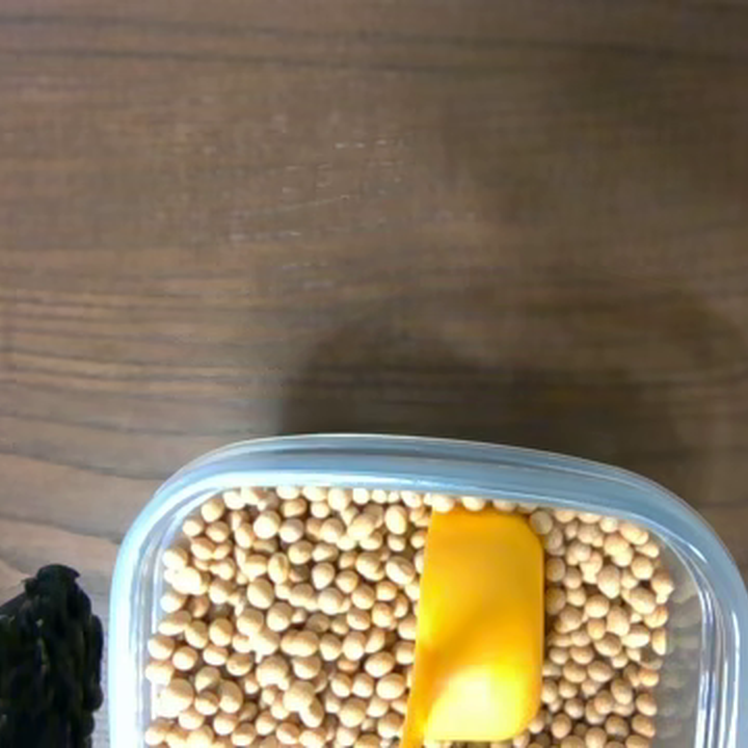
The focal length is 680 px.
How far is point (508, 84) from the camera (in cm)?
22.1
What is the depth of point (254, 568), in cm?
17.7
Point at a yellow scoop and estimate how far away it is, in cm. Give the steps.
Pixel: (472, 703)
Edges: (417, 625), (541, 640)
Size in pixels = sqrt((541 - 417)^2 + (640 - 625)^2) = 125 px
Actual size: about 3.2 cm
Depth = focal length * actual size / size in pixels = 680 * 3.2 / 125 = 17.4 cm
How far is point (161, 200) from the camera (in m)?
0.237
